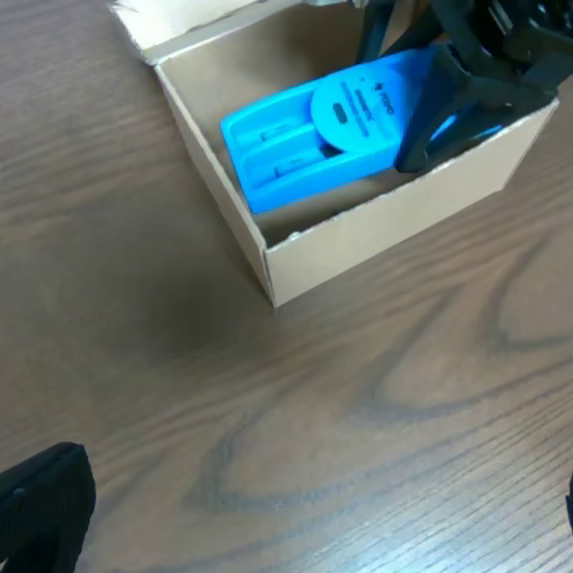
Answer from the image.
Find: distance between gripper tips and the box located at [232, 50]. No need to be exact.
0.30 metres
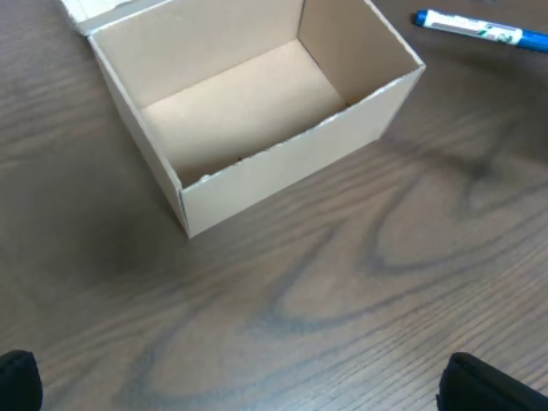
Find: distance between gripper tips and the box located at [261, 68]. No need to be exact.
0.36 metres
